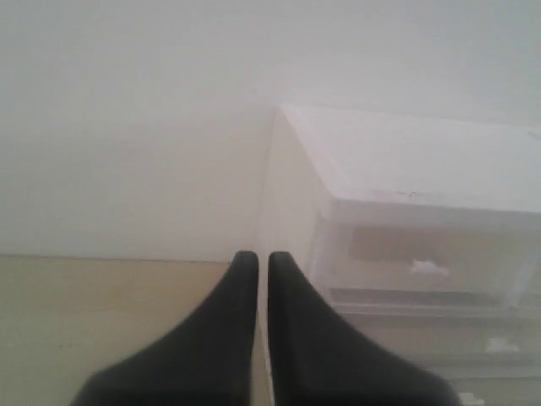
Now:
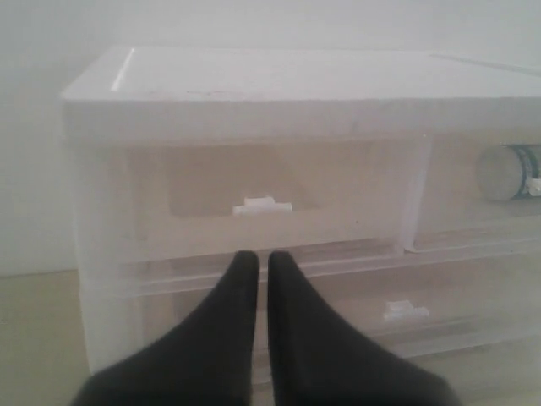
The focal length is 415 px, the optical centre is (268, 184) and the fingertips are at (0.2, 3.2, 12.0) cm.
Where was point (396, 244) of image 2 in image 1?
[505, 302]
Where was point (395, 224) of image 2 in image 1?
[507, 287]
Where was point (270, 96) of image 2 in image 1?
[448, 200]
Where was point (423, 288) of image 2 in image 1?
[516, 333]
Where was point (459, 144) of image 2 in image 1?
out of view
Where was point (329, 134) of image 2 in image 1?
[483, 229]
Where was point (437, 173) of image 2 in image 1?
out of view
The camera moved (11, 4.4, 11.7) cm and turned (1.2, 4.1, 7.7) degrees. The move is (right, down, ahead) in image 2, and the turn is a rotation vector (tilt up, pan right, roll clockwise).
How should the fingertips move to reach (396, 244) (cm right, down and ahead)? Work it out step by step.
In image 1: (505, 302)
Lens distortion: small
With the camera's turn undone = (505, 302) rotated by (-1.2, -4.1, -7.7) degrees = (482, 277)
Disparity in x = 482 - 396 = 86 px
Pixels from centre = 482 - 268 = 214 px
Depth = (focal length * move right - pixels from centre * move ahead) / disparity = (415 * 11 - 214 * 11.7) / 86 = (4565 - 2503.8) / 86 = 2061.2 / 86 = 24.0 cm
Right of the camera = (x - centre x) * depth / focal length = (396 - 268) * 24.0 / 415 = 7.4 cm
Down from the camera = (y - centre y) * depth / focal length = (244 - 184) * 24.0 / 415 = 3.5 cm
Offset = (right, down, depth) - fingertips = (7.4, 3.5, 24.0) - (0.2, 3.2, 12.0) = (7.2, 0.3, 12.0) cm
Between the fingers? no
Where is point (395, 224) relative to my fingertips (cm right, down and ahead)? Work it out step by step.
In image 1: (507, 287)
Lens distortion: small
With the camera's turn undone = (507, 287) rotated by (-1.2, -4.1, -7.7) degrees = (482, 262)
Disparity in x = 482 - 395 = 87 px
Pixels from centre = 482 - 268 = 214 px
Depth = (focal length * move right - pixels from centre * move ahead) / disparity = (415 * 11 - 214 * 11.7) / 87 = (4565 - 2503.8) / 87 = 2061.2 / 87 = 23.7 cm
Right of the camera = (x - centre x) * depth / focal length = (395 - 268) * 23.7 / 415 = 7.3 cm
Down from the camera = (y - centre y) * depth / focal length = (224 - 184) * 23.7 / 415 = 2.3 cm
Offset = (right, down, depth) - fingertips = (7.3, 2.3, 23.7) - (0.2, 3.2, 12.0) = (7.1, -0.9, 11.7) cm
Between the fingers? no
